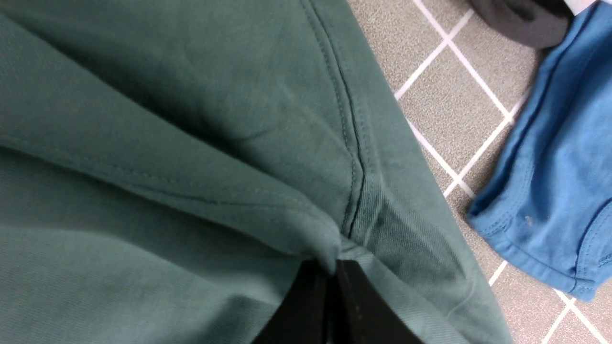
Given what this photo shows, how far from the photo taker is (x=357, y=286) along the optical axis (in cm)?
9.7

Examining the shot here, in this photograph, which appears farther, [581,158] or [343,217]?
[581,158]

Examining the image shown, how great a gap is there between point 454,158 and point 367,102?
0.190 ft

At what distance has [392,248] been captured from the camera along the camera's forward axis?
181mm

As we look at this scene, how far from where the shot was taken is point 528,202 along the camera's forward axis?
0.21m

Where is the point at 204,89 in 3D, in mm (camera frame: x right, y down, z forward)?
(-40, -33, 156)

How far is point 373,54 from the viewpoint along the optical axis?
17.6 cm

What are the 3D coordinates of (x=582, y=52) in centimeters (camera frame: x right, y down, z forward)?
(12.4, -6.0, 20.3)

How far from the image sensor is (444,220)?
18.6 centimetres

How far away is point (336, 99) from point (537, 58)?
114 millimetres

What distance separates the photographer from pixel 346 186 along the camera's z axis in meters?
0.17

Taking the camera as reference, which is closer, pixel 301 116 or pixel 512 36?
pixel 301 116

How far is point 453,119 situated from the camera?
202 millimetres

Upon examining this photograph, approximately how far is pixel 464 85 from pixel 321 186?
8.8 centimetres

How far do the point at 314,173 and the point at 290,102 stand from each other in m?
0.03

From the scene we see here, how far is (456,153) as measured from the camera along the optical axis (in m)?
0.20

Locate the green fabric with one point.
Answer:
(191, 143)
